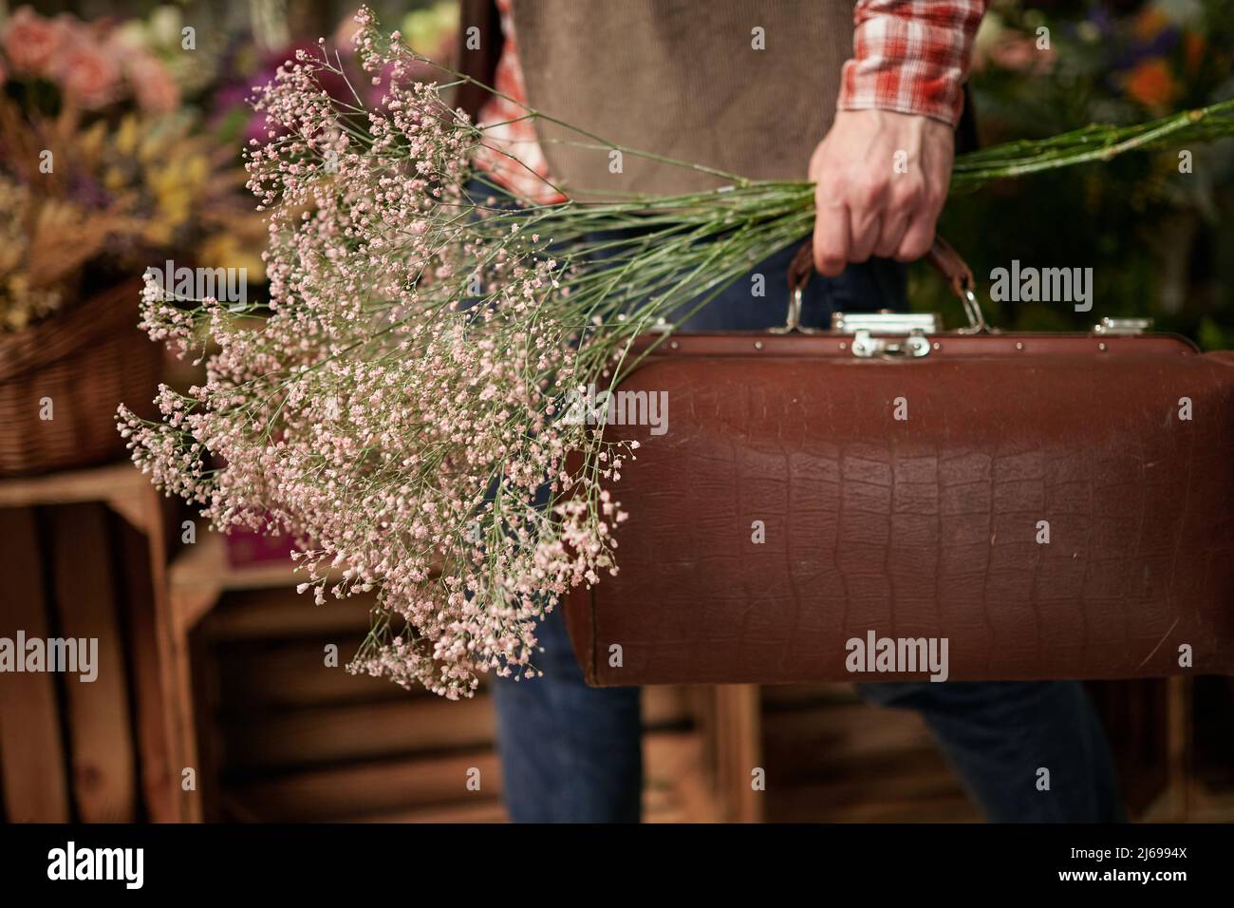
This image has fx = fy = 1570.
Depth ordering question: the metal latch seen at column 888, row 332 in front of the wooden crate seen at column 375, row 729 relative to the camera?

yes

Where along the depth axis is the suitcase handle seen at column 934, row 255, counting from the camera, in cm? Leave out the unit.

92.6

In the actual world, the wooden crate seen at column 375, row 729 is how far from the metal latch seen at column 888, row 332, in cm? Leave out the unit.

79.5

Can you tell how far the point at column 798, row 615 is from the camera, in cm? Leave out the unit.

83.6

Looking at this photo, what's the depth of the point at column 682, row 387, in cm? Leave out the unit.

83.7

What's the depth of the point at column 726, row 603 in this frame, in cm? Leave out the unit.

83.4

